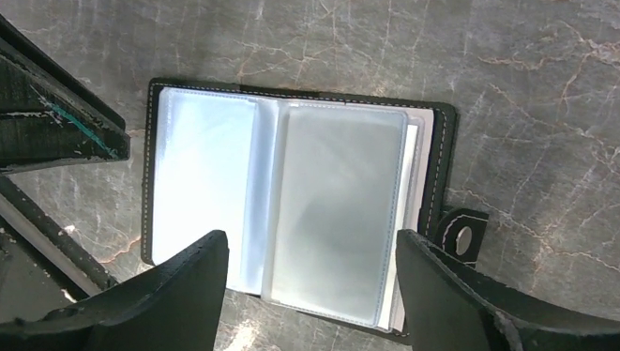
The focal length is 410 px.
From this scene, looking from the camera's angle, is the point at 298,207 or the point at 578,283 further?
the point at 298,207

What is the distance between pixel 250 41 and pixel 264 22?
0.036ft

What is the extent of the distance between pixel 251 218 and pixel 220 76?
0.242 feet

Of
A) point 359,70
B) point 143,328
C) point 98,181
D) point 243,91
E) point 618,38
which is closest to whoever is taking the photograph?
point 143,328

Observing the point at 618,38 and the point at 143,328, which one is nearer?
the point at 143,328

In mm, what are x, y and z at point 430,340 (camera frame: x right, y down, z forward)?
(32, 43, 104)

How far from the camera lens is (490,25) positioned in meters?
0.16

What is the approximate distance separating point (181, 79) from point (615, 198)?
20.2 cm

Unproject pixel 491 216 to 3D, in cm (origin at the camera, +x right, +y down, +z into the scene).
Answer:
(7.2, 1.6, 16.0)

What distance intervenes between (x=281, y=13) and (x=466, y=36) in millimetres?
84

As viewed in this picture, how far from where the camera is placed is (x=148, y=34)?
22.5 centimetres

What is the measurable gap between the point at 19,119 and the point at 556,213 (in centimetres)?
21.5

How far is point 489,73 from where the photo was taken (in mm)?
157

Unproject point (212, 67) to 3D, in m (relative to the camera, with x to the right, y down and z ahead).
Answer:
(-0.050, -0.055, 0.209)

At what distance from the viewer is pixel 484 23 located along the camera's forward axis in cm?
15.7

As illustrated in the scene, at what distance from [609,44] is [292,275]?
154 millimetres

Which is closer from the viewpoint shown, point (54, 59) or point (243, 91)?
point (243, 91)

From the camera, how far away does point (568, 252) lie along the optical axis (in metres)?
0.15

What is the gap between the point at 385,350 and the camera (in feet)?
0.59

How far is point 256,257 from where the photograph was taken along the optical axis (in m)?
0.19

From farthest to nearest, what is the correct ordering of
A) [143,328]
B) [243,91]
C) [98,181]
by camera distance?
[98,181] > [243,91] > [143,328]

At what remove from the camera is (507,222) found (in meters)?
0.16

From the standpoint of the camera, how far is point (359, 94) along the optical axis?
7.04 inches
